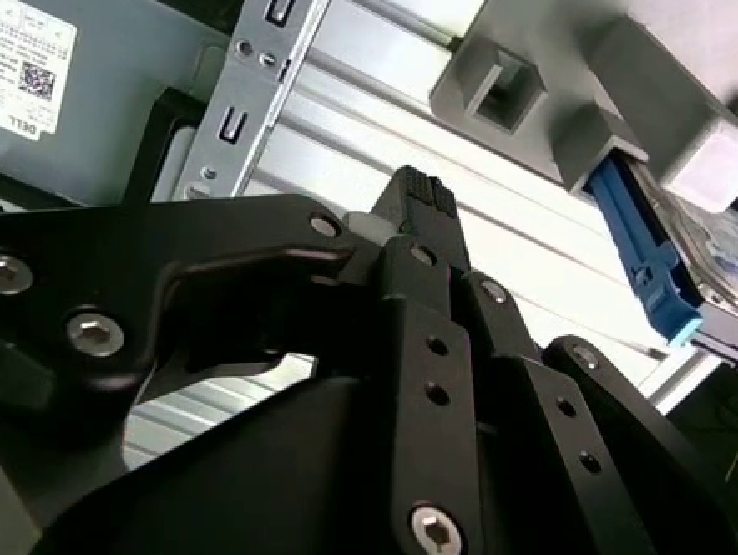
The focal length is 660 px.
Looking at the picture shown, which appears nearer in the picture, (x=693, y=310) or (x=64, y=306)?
(x=64, y=306)

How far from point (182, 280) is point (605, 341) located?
0.406 m

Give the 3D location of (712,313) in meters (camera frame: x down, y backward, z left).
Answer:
(0.013, -0.237, -0.124)

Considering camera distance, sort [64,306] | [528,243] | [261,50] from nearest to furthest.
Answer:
[64,306], [261,50], [528,243]

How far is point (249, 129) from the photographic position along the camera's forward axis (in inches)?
7.43

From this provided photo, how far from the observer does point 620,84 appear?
295mm

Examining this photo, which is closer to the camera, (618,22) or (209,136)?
(209,136)

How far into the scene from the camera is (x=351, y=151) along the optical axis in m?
0.379

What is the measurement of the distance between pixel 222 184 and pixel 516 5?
200 millimetres

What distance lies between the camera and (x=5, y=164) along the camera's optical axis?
216 millimetres

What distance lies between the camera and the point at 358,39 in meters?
0.341

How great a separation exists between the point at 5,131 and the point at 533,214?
0.933 ft

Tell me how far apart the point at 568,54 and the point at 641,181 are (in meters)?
0.079

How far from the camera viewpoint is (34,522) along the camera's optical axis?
63 millimetres

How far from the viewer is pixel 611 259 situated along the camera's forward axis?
1.349 feet

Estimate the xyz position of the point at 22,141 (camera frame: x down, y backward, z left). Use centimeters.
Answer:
(-4.4, -21.1, 11.2)

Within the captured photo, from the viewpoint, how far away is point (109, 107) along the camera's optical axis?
0.203 m
